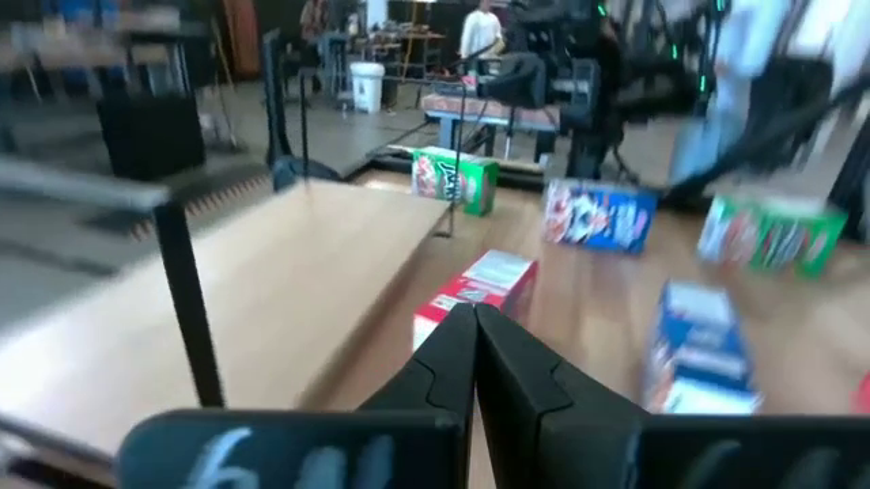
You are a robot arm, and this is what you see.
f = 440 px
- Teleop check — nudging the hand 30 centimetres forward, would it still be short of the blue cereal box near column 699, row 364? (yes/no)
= no
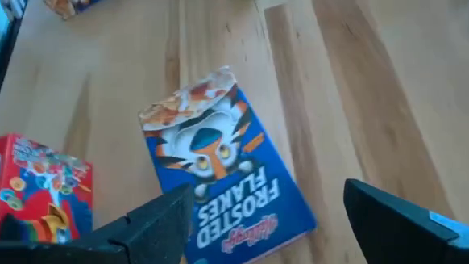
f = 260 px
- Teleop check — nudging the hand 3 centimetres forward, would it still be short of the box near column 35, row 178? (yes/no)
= yes
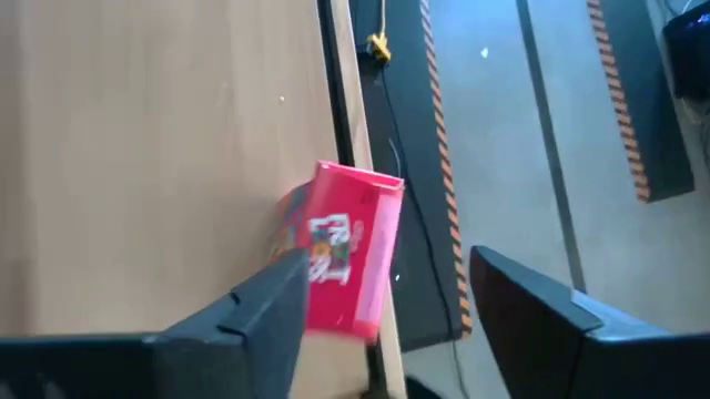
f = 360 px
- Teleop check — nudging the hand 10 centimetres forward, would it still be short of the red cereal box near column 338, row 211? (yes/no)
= no
